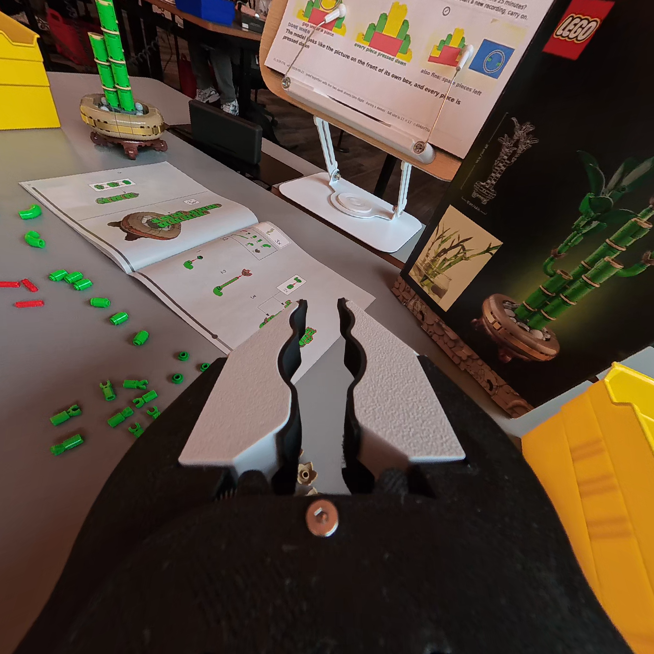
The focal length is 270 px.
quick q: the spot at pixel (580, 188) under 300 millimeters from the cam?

yes

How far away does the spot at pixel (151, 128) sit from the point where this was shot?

about 386 millimeters

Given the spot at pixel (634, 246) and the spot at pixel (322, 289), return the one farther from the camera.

the spot at pixel (322, 289)

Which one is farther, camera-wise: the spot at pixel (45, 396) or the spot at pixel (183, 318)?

the spot at pixel (183, 318)

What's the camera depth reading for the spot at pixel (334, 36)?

about 316 millimeters

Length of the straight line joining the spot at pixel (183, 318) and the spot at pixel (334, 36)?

about 361 millimeters

